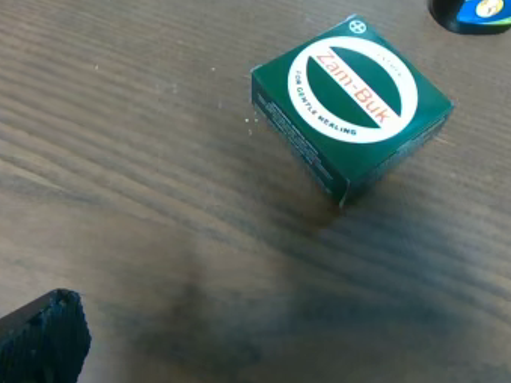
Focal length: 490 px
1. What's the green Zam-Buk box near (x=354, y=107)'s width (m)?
Roughly 0.064 m.
